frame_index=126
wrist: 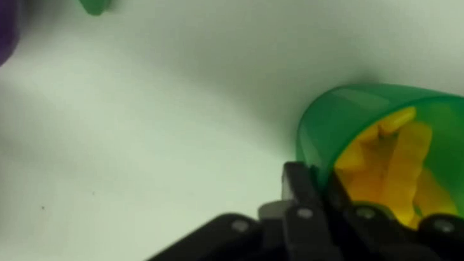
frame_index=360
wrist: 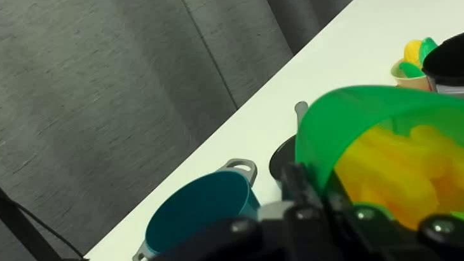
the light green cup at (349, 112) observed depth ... 168 mm
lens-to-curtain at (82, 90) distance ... 912 mm
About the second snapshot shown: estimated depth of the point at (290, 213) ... 130 mm
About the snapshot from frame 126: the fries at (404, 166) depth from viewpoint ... 201 mm
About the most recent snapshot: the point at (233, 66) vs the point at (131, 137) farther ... The point at (233, 66)
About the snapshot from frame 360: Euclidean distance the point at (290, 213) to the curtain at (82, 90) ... 848 mm
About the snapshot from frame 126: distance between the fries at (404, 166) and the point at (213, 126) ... 87 mm
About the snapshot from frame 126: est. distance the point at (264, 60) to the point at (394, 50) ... 60 mm
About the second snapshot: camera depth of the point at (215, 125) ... 1125 mm
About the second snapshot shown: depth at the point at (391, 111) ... 151 mm
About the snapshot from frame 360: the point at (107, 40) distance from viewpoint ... 954 mm
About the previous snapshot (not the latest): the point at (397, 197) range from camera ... 200 mm
